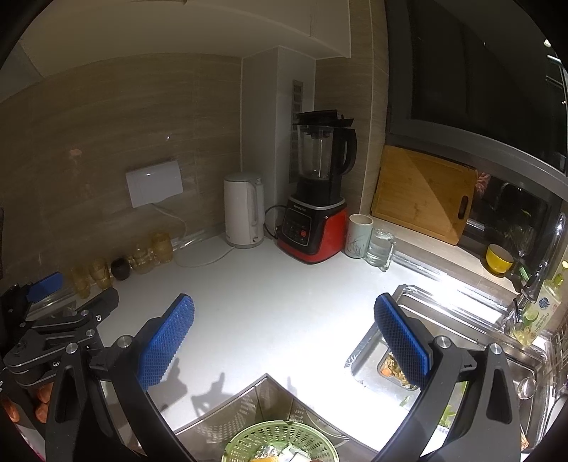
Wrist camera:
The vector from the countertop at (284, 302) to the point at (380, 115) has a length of 72.4 centimeters.
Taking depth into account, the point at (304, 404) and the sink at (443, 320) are 52.8 centimeters apart.
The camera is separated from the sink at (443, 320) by 53.0 centimeters.
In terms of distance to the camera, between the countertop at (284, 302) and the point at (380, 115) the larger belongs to the point at (380, 115).
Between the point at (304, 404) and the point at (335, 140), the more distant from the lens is the point at (335, 140).
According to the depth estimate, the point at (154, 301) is 53.2 centimeters from the camera.
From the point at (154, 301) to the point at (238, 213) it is 40.6 centimeters.
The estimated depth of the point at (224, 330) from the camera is 47.6 centimeters.
